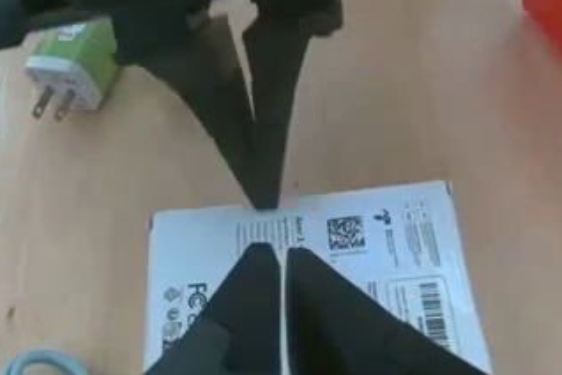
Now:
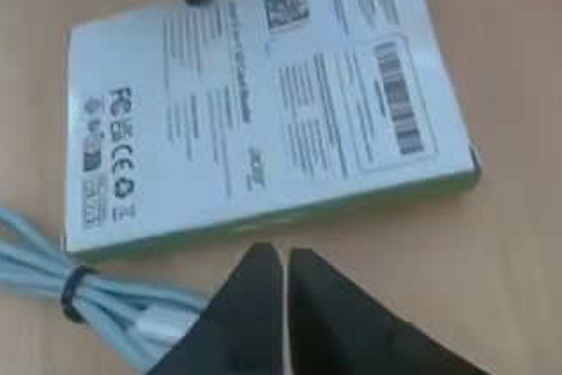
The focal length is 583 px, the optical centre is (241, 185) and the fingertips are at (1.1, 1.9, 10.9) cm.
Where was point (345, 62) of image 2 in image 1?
[394, 294]
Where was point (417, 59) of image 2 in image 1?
[455, 302]
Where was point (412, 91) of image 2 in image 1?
[449, 331]
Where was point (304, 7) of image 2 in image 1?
[361, 236]
